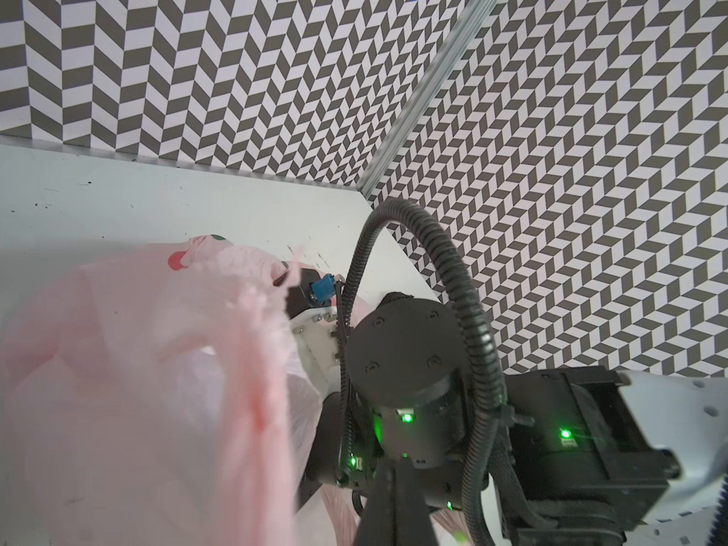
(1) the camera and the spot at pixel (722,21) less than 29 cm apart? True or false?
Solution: false
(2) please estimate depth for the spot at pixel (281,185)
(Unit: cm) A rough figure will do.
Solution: 59 cm
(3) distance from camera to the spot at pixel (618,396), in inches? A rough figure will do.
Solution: 6 in
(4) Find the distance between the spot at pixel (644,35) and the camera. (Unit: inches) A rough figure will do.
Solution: 18 in
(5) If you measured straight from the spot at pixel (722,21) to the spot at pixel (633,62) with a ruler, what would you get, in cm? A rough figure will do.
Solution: 10 cm
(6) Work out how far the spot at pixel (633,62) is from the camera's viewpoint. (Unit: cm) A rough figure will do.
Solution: 48 cm
